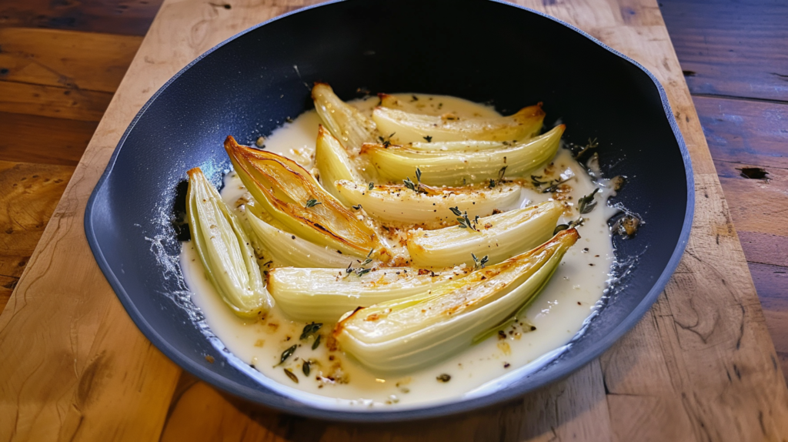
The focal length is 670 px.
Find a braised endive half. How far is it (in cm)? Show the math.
Location: (449, 311)
Opposite edges: (350, 353), (577, 238)
Apparent size = √((577 − 350)² + (353 − 238)²) = 254 px
Actual size ≈ 12.3 cm
Distance from the camera = focal length × actual size ÷ apparent size = 670 × 12.3 ÷ 254 = 32.4 cm
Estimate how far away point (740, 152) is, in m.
0.459
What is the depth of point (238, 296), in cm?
35.5
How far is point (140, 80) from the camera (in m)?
0.475
